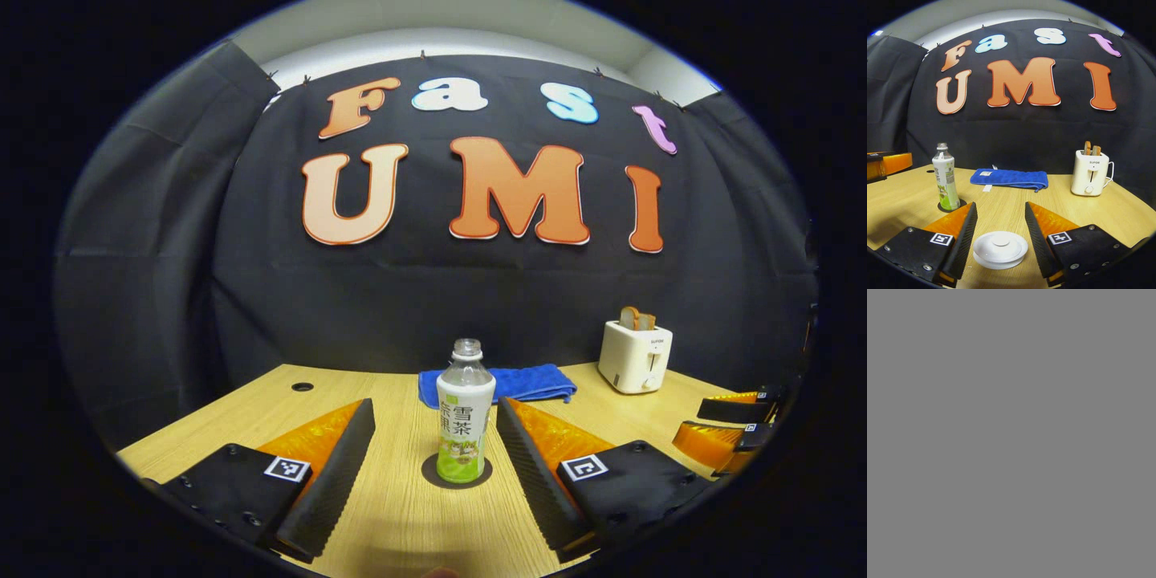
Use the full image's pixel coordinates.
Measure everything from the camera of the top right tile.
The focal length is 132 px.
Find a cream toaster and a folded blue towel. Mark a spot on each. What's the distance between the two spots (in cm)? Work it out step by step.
Cream toaster: at (1090, 172), depth ≈ 35.0 cm
Folded blue towel: at (1009, 178), depth ≈ 54.6 cm
Offset across the image ≈ 25.6 cm
Depth offset = 54.6 - 35.0 = 19.6 cm
Distance = sqrt(offset across the image^2 + depth offset^2) = sqrt(25.6^2 + 19.6^2) = 32.2 cm
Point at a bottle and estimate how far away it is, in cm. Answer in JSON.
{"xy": [946, 180], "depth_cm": 30.1}
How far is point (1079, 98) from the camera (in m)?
0.46
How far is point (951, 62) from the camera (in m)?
0.61
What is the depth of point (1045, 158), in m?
0.61
